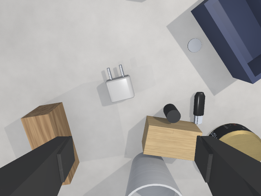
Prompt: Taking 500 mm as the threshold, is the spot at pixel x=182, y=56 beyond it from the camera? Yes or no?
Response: No

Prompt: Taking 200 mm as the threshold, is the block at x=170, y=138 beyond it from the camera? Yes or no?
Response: Yes

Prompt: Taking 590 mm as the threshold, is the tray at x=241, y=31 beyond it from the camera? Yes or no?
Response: No

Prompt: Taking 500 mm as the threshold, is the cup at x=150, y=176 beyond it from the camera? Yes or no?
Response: No

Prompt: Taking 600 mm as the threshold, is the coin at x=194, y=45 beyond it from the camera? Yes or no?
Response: No

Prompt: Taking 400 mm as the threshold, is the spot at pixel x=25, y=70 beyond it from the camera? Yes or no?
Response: No

